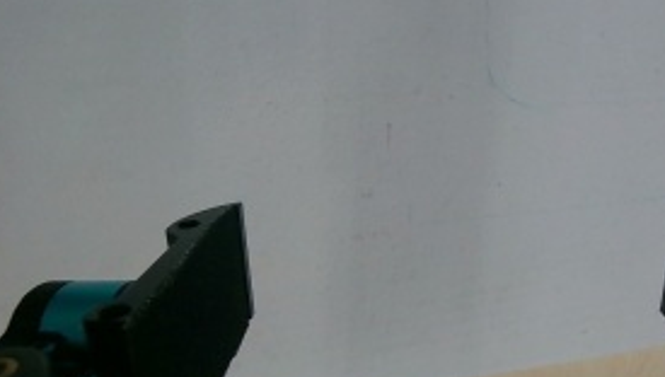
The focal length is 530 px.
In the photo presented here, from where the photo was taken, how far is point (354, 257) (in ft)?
1.092

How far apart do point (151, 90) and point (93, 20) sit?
0.140 feet

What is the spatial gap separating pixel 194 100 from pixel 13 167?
98 millimetres

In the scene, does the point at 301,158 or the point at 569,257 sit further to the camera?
the point at 569,257

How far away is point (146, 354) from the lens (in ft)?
0.239

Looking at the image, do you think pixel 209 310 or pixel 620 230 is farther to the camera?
pixel 620 230

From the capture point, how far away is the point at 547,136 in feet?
1.084

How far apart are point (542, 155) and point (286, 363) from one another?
0.216 m

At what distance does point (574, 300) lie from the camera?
365 mm

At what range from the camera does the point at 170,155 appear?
1.000 ft

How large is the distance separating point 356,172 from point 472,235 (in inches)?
3.55

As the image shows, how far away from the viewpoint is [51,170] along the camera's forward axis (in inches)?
11.79

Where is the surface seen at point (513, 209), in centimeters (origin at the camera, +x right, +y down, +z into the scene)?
(12.2, 1.4, 34.0)

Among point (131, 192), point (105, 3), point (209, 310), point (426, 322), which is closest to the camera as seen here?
point (209, 310)

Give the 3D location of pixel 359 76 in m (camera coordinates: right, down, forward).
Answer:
(0.016, -0.065, 0.307)

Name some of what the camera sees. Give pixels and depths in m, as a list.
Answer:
- white sheet [373,90]: 0.310 m

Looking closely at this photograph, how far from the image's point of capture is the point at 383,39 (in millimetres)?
304

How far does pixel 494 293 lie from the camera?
0.354m
